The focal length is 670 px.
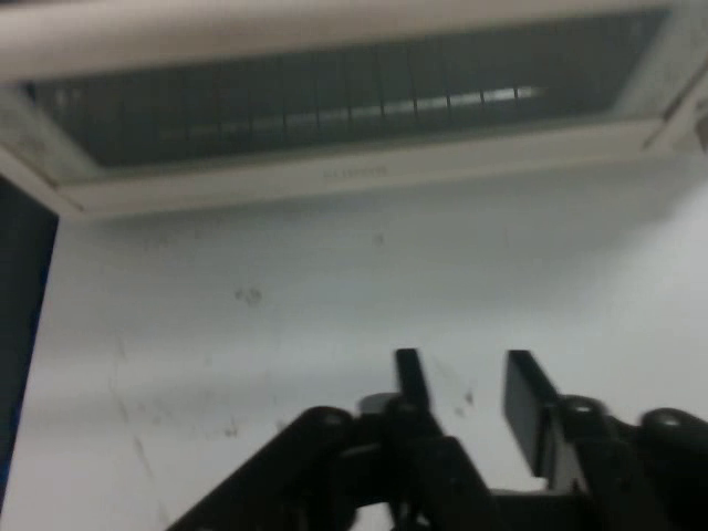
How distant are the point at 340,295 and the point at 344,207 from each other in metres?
0.07

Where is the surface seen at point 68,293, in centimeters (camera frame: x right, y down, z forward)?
(-21.5, 2.2, 50.7)

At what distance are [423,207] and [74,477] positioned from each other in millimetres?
314

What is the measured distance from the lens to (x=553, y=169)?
0.51m

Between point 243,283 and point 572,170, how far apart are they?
0.26 m

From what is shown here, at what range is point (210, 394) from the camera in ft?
1.57

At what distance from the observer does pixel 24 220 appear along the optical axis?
1.711ft

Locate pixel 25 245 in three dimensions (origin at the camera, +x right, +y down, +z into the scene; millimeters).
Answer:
(-253, -15, 519)

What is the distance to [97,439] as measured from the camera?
1.564ft

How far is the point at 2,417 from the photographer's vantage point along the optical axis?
485mm

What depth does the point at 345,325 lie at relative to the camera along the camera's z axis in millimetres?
485

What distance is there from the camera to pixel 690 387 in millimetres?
458

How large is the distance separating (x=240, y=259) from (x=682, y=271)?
1.046 feet

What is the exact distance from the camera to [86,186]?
43.1 cm

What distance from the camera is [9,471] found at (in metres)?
0.47

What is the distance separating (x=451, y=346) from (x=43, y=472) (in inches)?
11.80

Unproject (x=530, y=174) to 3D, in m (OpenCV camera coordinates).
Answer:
(0.132, -0.068, 0.505)

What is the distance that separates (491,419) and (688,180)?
0.23 meters
